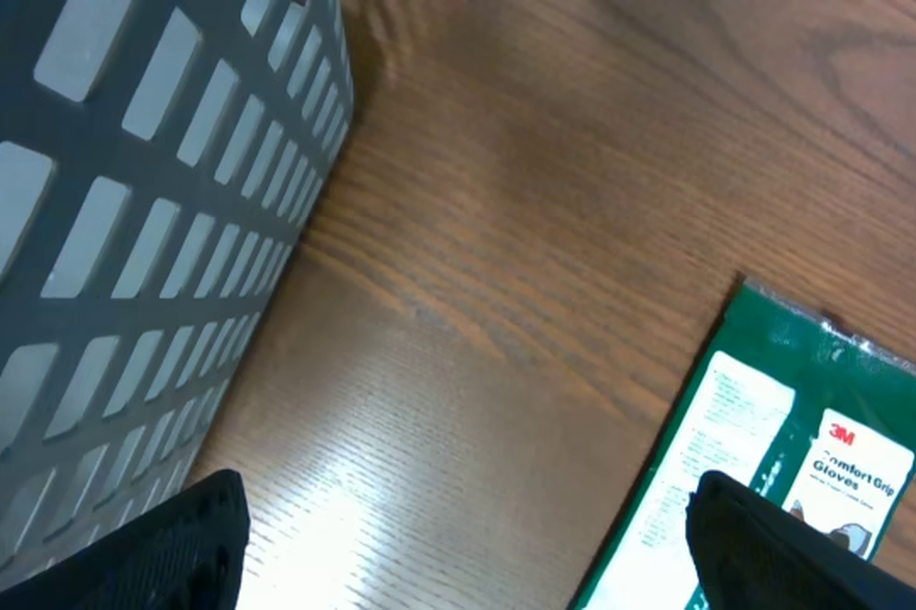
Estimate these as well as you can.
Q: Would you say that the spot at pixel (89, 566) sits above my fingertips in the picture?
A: No.
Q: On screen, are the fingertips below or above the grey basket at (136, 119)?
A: The fingertips appear below the grey basket at (136, 119) in the image.
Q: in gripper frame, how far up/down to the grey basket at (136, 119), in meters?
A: The gripper should go 0.058 meters up.
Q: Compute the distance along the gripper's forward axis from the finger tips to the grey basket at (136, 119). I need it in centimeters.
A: 4.4 centimeters forward.
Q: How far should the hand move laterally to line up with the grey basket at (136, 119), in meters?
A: It's 0.066 meters to the left.
